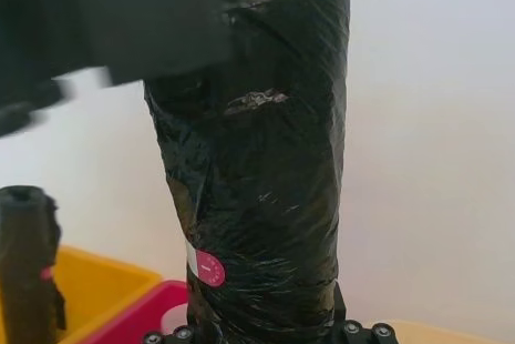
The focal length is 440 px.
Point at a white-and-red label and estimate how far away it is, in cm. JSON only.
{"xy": [208, 265], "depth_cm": 12.1}
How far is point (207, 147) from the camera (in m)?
0.10
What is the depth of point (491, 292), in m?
0.38
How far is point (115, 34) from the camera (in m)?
0.08
